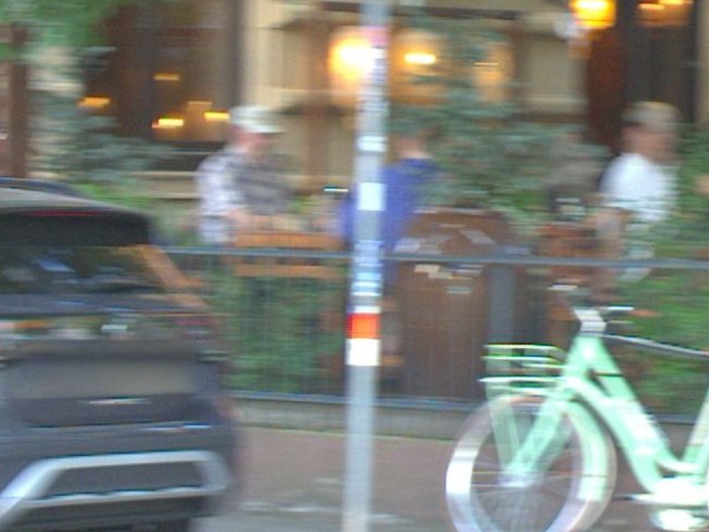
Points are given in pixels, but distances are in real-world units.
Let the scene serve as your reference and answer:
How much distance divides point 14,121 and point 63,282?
14.9 ft

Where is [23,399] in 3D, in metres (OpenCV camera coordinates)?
(-1.19, 0.47, 13.59)

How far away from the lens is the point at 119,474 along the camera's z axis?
13.5 m

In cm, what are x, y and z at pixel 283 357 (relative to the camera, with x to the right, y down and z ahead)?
(-32, 41, 1720)

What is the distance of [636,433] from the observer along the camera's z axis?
50.9 ft

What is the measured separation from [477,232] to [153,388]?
117 inches

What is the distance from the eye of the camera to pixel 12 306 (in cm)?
1362

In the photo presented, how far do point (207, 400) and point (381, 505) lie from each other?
279 centimetres

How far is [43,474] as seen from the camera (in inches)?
530

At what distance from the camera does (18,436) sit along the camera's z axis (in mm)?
13399

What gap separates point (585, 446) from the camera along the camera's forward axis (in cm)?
1556

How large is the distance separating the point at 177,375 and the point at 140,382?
24 centimetres

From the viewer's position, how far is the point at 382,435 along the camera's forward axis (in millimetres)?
16808

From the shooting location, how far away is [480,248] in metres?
16.6

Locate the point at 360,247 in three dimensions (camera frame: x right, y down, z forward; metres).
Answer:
(0.03, -0.09, 17.62)

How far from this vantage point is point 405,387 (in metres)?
17.5

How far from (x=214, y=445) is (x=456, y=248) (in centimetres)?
284
